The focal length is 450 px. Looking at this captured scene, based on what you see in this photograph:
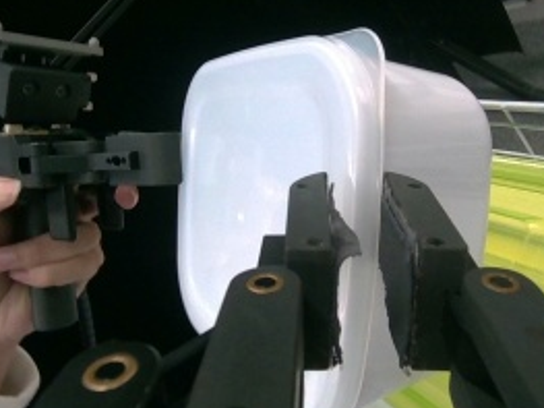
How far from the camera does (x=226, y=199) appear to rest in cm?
17.8

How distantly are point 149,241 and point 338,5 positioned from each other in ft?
2.733

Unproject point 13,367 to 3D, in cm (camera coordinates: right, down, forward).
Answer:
(-16.7, 10.6, 31.4)

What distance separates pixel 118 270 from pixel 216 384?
47.34 inches

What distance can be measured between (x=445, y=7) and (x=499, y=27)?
6.48 inches

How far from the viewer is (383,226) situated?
0.315 ft

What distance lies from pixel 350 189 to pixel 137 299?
1.219 metres

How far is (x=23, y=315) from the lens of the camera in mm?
279

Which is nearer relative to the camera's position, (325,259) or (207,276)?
(325,259)

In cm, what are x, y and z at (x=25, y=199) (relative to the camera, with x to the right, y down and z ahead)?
(-13.1, -0.3, 25.5)

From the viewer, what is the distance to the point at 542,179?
0.170 metres

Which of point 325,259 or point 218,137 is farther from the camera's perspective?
point 218,137

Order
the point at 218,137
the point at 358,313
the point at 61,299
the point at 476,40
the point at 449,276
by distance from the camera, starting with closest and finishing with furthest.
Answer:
the point at 449,276 → the point at 358,313 → the point at 218,137 → the point at 61,299 → the point at 476,40

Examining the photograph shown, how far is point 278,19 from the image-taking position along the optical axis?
1.185m

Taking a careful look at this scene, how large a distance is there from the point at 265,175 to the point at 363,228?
6.1 cm

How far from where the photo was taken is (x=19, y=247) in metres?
0.254

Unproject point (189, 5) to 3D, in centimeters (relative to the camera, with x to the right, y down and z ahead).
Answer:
(-19.4, -47.3, 107.4)

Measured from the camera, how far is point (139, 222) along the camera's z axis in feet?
3.832

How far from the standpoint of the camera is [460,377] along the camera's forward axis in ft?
0.234

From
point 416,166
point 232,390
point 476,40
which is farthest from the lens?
point 476,40

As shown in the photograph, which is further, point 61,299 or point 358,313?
point 61,299

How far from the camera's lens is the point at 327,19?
125.2cm
